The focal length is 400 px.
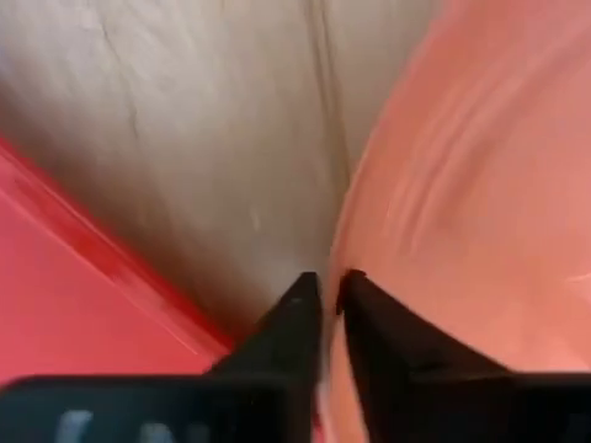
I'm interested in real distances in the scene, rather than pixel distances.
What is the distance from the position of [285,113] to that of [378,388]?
0.246ft

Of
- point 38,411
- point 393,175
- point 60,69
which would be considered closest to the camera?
point 38,411

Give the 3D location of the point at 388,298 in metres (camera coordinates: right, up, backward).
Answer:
(0.020, -0.016, -0.085)

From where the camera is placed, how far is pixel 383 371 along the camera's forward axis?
69 millimetres

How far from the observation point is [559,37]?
0.11 m

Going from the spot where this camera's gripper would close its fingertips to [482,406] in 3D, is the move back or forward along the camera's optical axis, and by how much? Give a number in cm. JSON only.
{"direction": "back", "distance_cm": 7.0}

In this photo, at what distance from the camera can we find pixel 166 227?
12.3 centimetres

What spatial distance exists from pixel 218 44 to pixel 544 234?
12.2 cm

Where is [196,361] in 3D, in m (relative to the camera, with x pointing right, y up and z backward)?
(-0.035, -0.049, -0.139)

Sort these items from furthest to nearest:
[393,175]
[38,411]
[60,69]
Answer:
[393,175], [60,69], [38,411]

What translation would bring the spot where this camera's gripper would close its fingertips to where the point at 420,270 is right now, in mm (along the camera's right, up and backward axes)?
(32, 4, -25)

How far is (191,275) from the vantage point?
13.0 centimetres

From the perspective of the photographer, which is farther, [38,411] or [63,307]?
[63,307]

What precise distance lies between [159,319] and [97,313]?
1.9cm

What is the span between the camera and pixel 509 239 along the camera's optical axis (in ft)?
0.44

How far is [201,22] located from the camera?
102mm

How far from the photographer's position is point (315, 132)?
11.5 cm

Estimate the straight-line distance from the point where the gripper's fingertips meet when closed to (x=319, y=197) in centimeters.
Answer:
3.1

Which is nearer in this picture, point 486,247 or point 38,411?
point 38,411

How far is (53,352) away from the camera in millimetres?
132

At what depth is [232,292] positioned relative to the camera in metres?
0.13

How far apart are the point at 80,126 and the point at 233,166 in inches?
1.70

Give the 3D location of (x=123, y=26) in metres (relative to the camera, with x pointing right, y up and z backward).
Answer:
(-0.044, 0.050, -0.101)

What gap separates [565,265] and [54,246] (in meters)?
0.17

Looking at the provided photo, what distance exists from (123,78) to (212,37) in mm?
26

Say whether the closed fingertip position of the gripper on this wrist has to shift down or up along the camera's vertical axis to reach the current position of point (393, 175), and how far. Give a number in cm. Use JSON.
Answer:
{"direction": "up", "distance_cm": 3.4}
